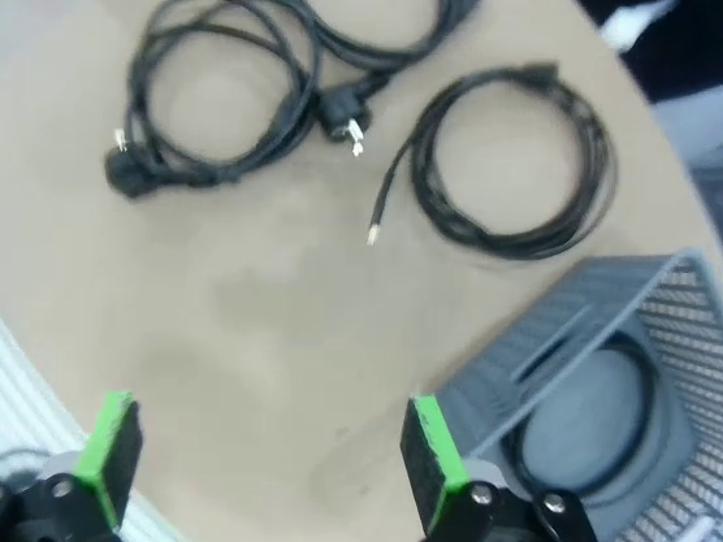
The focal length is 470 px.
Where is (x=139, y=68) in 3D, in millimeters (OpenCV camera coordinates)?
(-176, -164, 327)

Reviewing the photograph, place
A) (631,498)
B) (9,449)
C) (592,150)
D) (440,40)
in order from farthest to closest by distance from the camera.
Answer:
1. (9,449)
2. (631,498)
3. (592,150)
4. (440,40)

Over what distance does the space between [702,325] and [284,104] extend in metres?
0.36

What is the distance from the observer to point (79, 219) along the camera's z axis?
0.34 metres

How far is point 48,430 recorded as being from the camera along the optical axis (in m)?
0.50

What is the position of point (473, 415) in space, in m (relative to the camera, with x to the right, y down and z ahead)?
(0.075, 0.095, 0.298)

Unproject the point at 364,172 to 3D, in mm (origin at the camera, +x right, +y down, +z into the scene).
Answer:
(3, -76, 360)

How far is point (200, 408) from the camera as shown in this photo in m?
0.36

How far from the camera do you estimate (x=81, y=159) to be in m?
0.34

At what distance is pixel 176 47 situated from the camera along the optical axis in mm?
338

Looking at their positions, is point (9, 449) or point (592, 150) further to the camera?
point (9, 449)

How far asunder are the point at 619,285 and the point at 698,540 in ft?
0.97

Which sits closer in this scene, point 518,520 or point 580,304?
point 518,520

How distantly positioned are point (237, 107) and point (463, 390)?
10.98 inches

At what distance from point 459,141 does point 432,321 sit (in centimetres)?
14.6

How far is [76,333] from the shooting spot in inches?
13.82

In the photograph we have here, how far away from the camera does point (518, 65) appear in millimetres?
363

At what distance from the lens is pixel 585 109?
0.35 m

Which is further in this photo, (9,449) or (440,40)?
(9,449)

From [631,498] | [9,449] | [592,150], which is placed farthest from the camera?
[9,449]

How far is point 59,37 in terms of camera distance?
0.33 m

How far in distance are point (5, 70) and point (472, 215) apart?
1.459 feet

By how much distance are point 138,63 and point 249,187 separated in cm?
14.1
